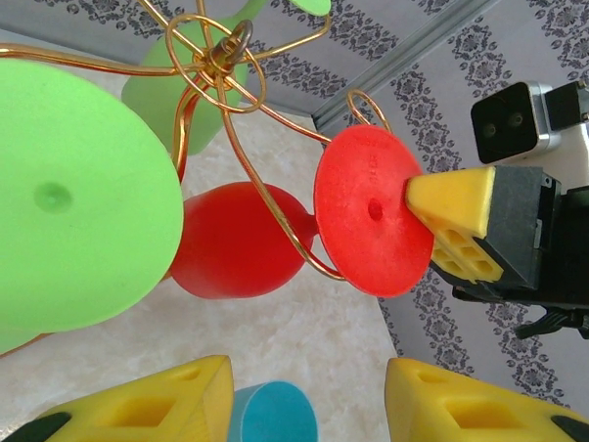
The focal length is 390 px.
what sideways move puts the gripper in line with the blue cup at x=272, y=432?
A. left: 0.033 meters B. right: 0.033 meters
A
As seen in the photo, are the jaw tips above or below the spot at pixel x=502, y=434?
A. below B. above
B
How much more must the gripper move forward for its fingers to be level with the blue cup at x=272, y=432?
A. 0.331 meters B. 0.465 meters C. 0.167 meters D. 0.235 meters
C
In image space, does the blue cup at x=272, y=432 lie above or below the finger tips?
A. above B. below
B
